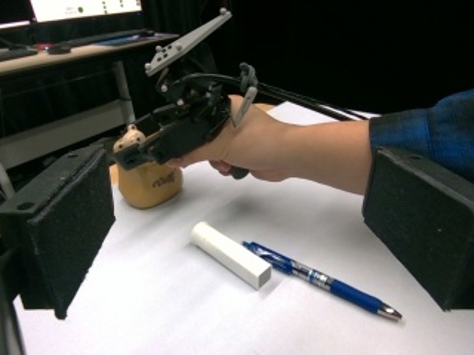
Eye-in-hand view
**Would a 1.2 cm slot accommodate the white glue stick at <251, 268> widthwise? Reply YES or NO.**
NO

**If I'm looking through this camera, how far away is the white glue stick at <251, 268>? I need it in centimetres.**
28.4 cm

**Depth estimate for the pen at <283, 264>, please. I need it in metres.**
0.299 m

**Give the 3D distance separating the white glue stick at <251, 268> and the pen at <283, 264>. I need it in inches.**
1.4 in

